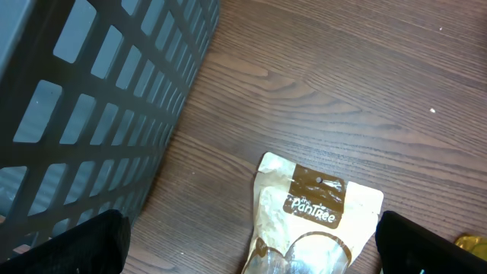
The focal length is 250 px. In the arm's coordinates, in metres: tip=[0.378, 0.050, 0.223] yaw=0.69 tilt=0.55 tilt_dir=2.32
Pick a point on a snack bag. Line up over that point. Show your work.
Snack bag: at (319, 213)
Going straight down, the gripper lands at: (249, 180)
Error right in the image ≈ 0.086 m
Error up in the image ≈ -0.037 m
Image right, in the arm's axes = (cos(yaw), sin(yaw)) = (cos(0.69), sin(0.69)) = (0.771, 0.637)
Image up, in the arm's axes = (-sin(yaw), cos(yaw)) = (-0.637, 0.771)
Move = error right × image right + error up × image up = 0.086 × (0.771, 0.637) + (-0.037) × (-0.637, 0.771) = (0.090, 0.026) m
Target = tip + move = (0.378, 0.050) + (0.090, 0.026) = (0.468, 0.076) m
Length of the move = √(0.090² + 0.026²) = 0.094 m
Already lined up (within 0.02 m)? 0.094 ≥ 0.02, so no
